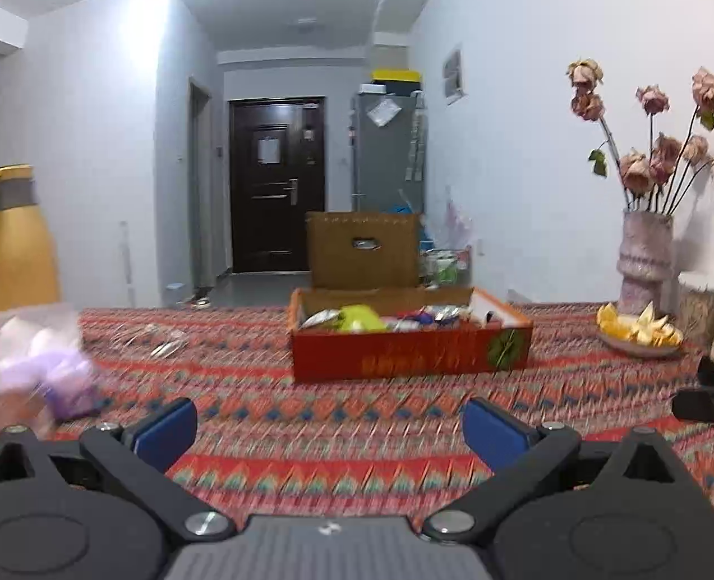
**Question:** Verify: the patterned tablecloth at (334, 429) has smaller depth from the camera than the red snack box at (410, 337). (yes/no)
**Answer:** Yes.

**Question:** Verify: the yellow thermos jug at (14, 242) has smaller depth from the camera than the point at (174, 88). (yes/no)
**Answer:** Yes.

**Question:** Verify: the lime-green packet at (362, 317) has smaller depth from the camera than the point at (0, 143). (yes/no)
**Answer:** Yes.

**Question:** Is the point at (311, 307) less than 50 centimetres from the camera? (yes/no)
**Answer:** No.

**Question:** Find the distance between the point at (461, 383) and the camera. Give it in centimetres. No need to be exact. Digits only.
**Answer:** 52

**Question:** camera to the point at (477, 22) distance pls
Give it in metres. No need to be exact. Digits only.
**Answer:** 1.84

